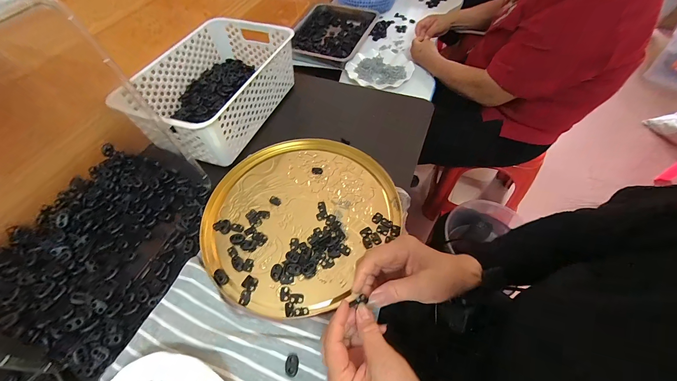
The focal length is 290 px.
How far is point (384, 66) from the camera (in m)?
0.81
